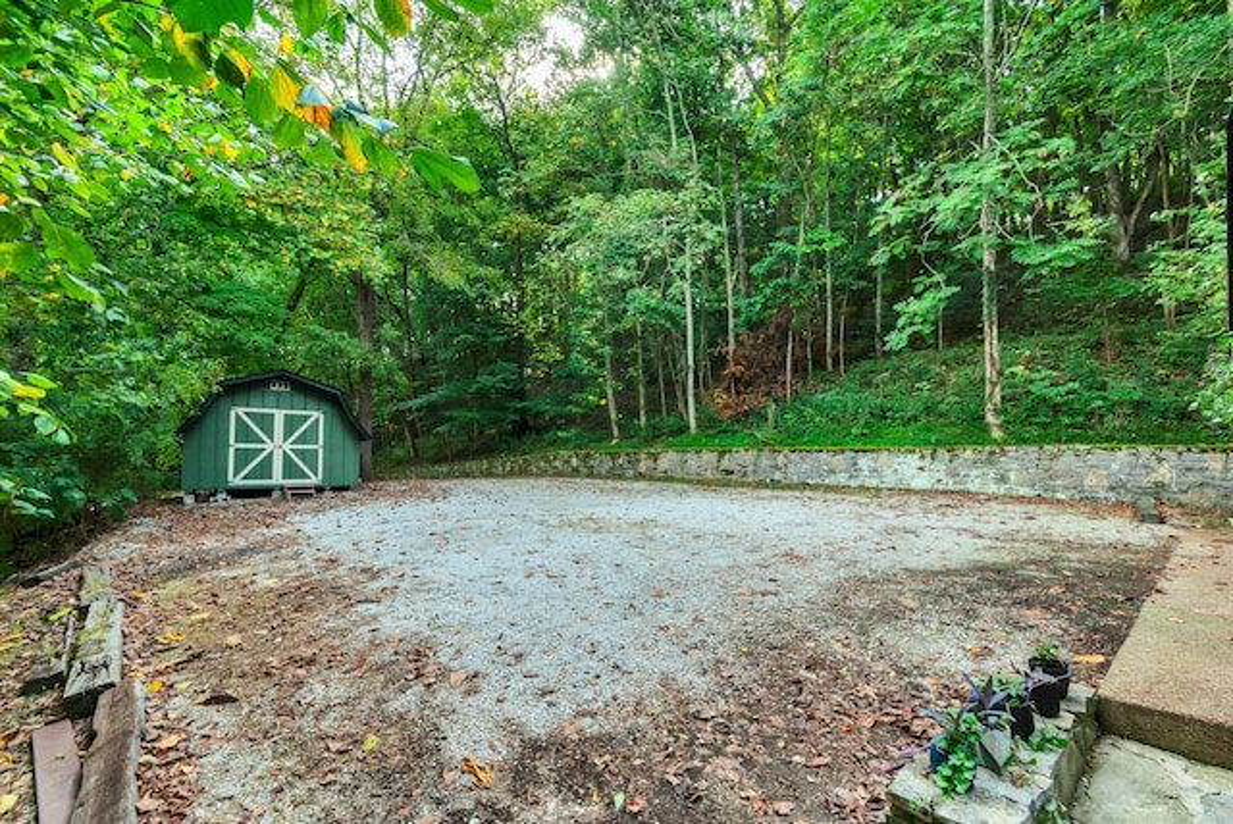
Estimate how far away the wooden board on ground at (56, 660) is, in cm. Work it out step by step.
Edge pixels: (74, 615), (22, 693)
Real size ≈ 46.5 cm
Size in pixels = √((74 − 22)² + (693 − 615)²) = 94 px
Focal length ≈ 520 px
Depth = focal length × real size ÷ size in pixels = 520 × 46.5 ÷ 94 = 257.2 cm
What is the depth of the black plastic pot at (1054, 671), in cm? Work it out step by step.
Edge pixels: (1028, 658), (1068, 693)
Real size ≈ 20.3 cm
Size in pixels = √((1068 − 1028)² + (693 − 658)²) = 53 px
Depth = focal length × real size ÷ size in pixels = 520 × 20.3 ÷ 53 = 199.2 cm
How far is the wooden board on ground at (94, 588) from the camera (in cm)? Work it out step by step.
Edge pixels: (88, 563), (88, 606)
Real size ≈ 30.6 cm
Size in pixels = 606 − 563 = 43 px
Depth = focal length × real size ÷ size in pixels = 520 × 30.6 ÷ 43 = 370.0 cm
